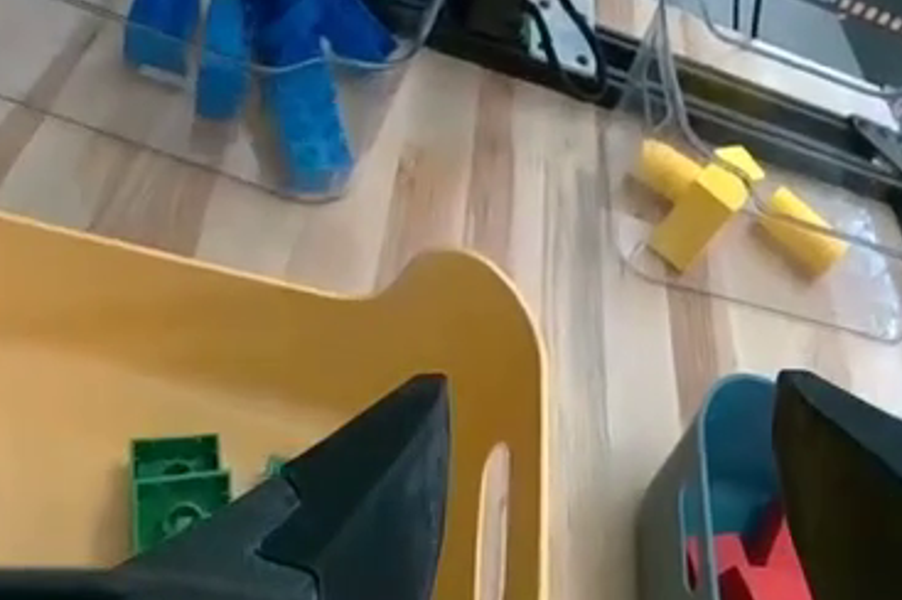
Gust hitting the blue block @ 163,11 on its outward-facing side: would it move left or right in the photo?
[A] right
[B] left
A
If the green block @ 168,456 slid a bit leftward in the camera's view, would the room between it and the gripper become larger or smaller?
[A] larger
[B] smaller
A
